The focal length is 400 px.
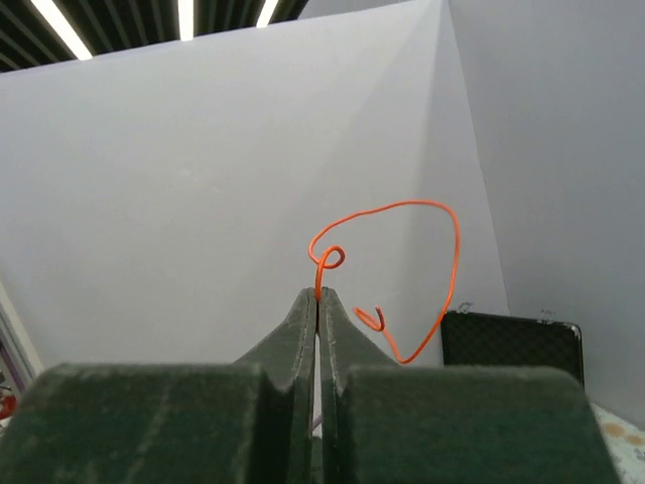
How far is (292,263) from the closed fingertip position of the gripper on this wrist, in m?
0.70

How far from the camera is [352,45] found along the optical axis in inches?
32.44

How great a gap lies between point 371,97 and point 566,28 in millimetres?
367

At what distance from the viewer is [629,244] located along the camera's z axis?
2.278 feet

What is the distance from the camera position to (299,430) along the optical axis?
0.183 ft

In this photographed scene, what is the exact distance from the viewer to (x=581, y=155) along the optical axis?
2.387 ft

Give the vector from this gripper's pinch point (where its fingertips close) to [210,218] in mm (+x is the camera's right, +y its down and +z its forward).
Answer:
(-222, -75, 634)

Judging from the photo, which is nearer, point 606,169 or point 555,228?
point 606,169

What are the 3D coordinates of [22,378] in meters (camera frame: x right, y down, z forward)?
(-0.540, 0.238, 0.703)

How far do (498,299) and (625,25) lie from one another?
63.9 cm

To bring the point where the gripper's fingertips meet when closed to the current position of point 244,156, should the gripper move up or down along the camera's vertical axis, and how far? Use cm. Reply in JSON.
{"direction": "up", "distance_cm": 19.7}

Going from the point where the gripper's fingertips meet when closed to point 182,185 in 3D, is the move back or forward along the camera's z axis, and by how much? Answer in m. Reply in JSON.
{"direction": "forward", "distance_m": 0.611}

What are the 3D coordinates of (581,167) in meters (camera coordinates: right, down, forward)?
(0.484, -0.147, 0.734)

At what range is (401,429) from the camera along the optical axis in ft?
0.10

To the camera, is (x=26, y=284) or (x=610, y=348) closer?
(x=26, y=284)

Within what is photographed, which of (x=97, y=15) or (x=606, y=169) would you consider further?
(x=97, y=15)

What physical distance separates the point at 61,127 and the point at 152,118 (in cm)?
15.1

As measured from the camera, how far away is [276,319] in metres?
0.85

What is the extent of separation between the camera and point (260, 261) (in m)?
0.82

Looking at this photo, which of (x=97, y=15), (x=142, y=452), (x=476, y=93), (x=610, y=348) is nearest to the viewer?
(x=142, y=452)

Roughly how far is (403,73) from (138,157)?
57.9 cm

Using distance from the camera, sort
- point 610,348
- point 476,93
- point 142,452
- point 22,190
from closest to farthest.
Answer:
point 142,452
point 22,190
point 610,348
point 476,93

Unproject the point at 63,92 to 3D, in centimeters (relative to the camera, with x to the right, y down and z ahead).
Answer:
(-45.1, -26.8, 68.1)

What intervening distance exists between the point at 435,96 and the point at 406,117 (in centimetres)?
9.0

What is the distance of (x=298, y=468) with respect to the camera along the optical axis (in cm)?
7.1

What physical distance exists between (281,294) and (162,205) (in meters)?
0.30

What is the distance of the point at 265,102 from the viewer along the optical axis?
0.79 metres
